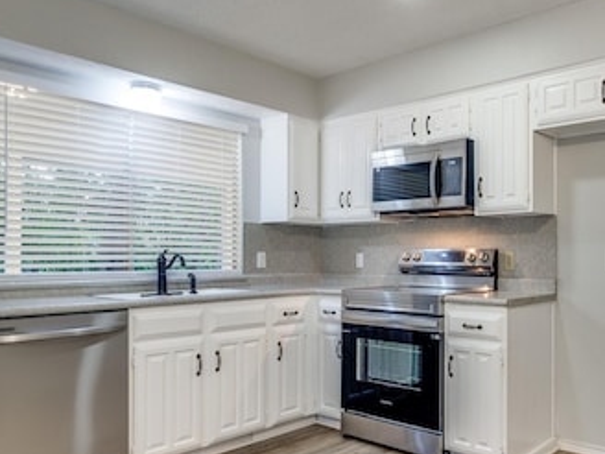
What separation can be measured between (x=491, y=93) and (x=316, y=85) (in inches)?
63.5

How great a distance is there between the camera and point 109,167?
12.2 feet

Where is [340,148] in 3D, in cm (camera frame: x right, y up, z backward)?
(31, 59, -422)

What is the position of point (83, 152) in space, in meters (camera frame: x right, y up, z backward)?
(-1.25, 0.43, -3.62)

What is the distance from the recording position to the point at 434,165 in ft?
11.1

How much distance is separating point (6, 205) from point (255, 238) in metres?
1.63

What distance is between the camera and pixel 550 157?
3157 mm

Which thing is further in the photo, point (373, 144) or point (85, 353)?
point (373, 144)

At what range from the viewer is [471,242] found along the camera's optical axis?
3.65m

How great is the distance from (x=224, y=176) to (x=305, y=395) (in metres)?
1.71

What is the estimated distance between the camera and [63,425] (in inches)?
111

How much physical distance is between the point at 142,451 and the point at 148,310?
2.41 ft

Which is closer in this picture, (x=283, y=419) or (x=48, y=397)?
(x=48, y=397)

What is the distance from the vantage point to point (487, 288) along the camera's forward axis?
3354 mm

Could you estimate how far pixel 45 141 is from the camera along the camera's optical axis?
3474mm

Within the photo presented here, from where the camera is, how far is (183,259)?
12.9 ft

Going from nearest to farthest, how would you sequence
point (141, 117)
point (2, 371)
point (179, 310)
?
point (2, 371)
point (179, 310)
point (141, 117)

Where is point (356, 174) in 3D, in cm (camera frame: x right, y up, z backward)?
(42, 39, -408)

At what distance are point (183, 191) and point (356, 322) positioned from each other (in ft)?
5.06

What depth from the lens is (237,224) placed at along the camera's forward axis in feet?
14.2

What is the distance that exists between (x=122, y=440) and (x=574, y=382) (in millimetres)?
2521

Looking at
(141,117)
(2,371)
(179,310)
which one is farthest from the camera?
(141,117)
